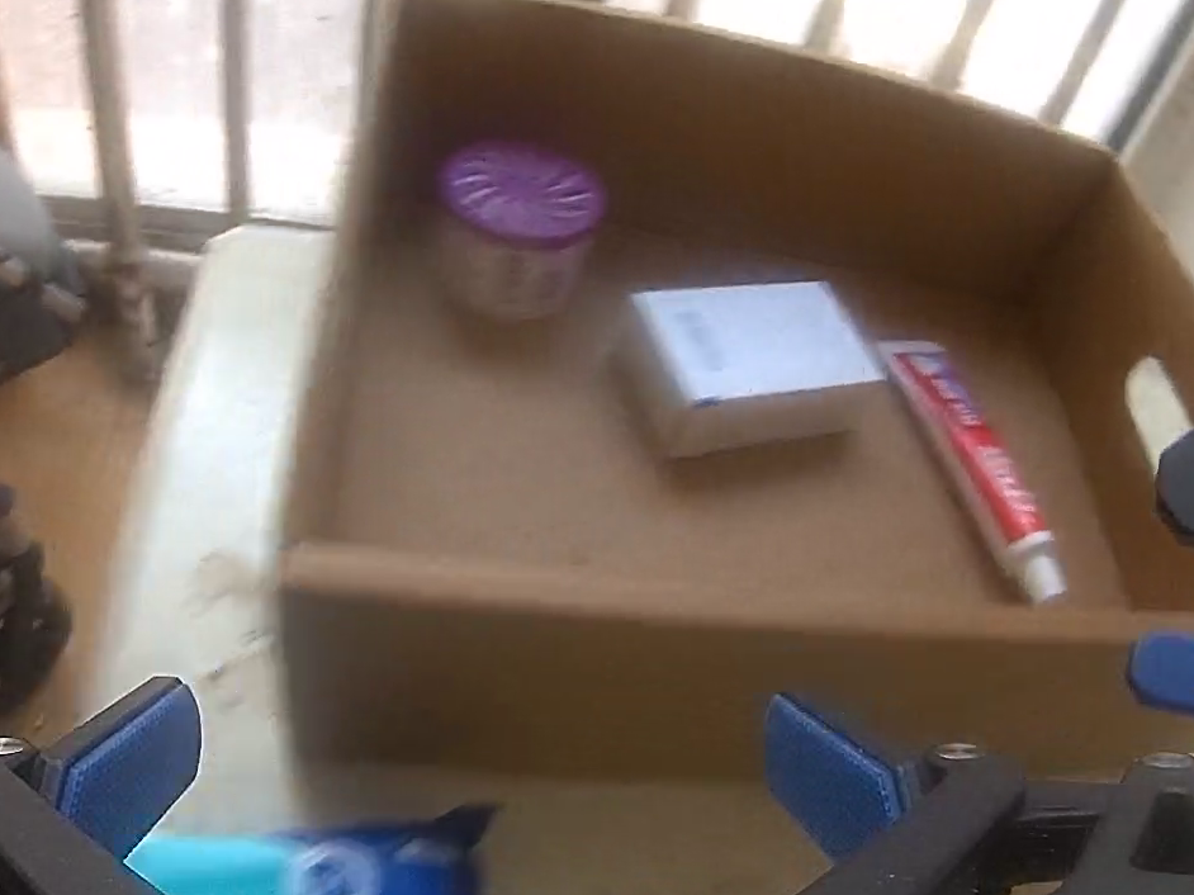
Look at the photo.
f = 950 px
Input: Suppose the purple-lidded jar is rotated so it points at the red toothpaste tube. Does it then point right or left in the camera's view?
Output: right
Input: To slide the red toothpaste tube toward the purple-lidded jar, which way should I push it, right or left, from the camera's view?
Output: left
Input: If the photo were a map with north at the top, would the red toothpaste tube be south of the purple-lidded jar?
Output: yes
